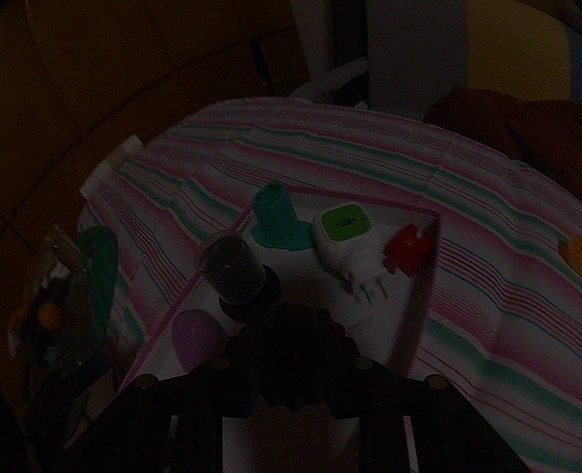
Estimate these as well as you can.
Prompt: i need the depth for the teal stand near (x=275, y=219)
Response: Approx. 218 millimeters.

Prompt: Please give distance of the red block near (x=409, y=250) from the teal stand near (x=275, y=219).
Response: Approx. 117 millimeters.

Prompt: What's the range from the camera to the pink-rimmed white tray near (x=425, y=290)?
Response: Approx. 158 millimeters.

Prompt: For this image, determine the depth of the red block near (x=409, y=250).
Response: Approx. 186 millimeters.

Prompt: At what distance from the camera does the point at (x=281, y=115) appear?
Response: Approx. 469 millimeters.

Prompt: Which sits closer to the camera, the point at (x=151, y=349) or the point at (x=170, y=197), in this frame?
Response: The point at (x=151, y=349).

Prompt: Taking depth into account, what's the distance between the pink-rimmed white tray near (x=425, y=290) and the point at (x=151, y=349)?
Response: Approx. 228 millimeters.

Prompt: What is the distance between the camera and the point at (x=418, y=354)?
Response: Approx. 146 millimeters.

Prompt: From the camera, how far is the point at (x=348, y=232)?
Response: Approx. 181 millimeters.

